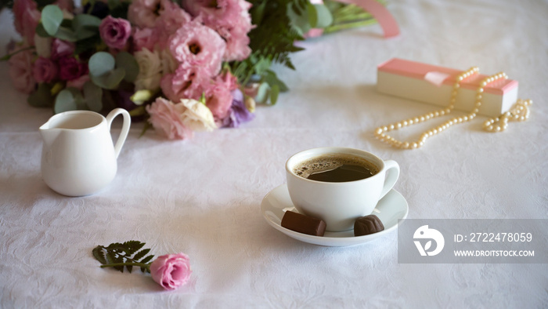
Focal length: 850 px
Input: The white saucer, length end to end in cm? Just the number.
Output: 14.2
Input: The chocolate candy at pixel <303, 223>: how wide in cm? Just the number.
Output: 1.6
Input: What's farther from the viewpoint: the gift box or the white coffee cup?
Output: gift box
Input: Is the white ceramic creamer jug's width under 6 cm? True or false?
Output: False
Input: Who's farther from the camera here, the chocolate candy at pixel <303, 223> or the pearl necklace?
Output: pearl necklace
Input: Determine the physical width of the white coffee cup. Measure in cm. Just the number.
Output: 10.0
Input: Can u tell how long the chocolate candy at pixel <303, 223> is
Measure in cm. Just the number.
Output: 4.2
